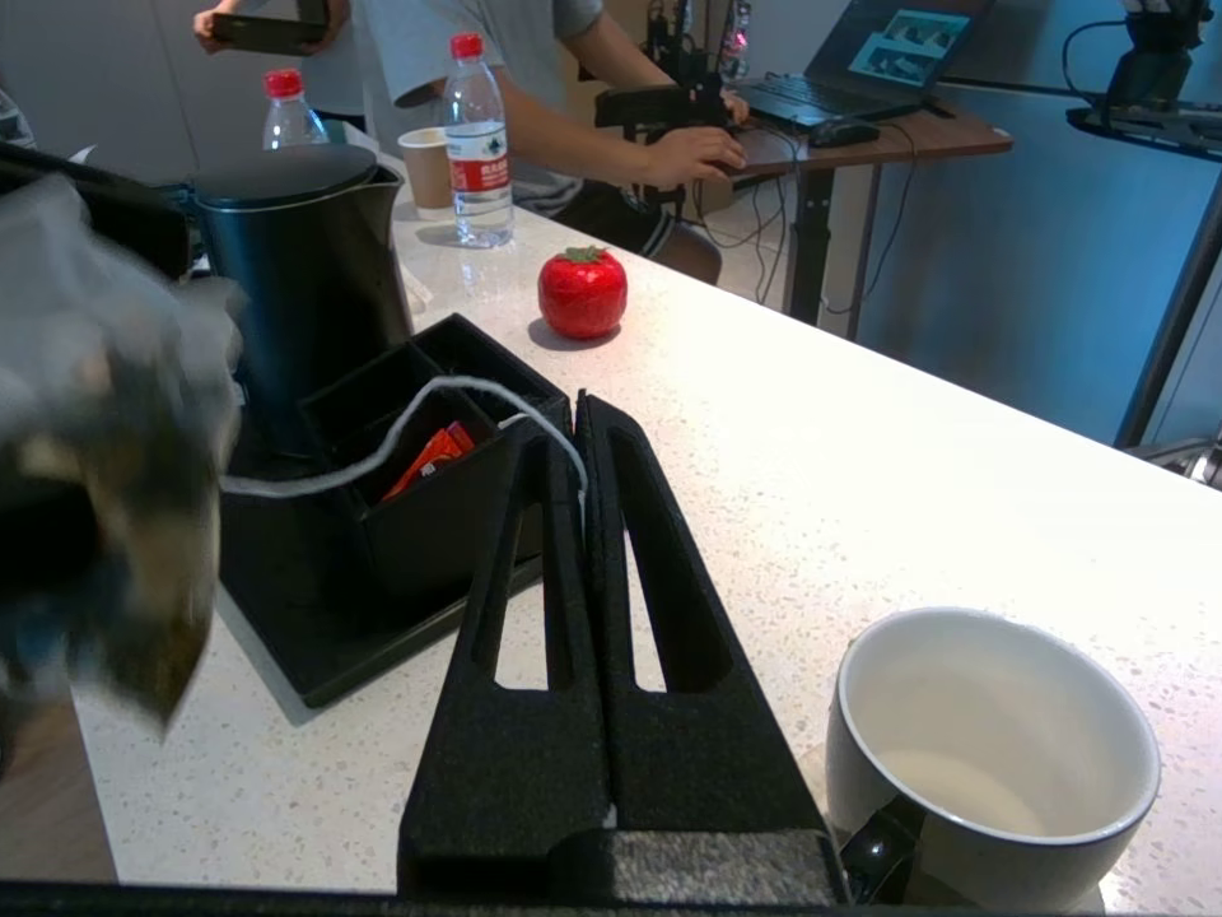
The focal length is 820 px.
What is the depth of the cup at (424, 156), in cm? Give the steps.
Real size ≈ 9.6 cm
Edge pixels: (421, 128), (430, 208)
Size in the image = √((430 − 421)² + (208 − 128)²) = 81 px
Depth = focal length × real size ÷ size in the image = 820 × 9.6 ÷ 81 = 97.2 cm
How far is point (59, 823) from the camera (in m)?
1.31
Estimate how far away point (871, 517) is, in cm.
48.0
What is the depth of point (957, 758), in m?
0.30
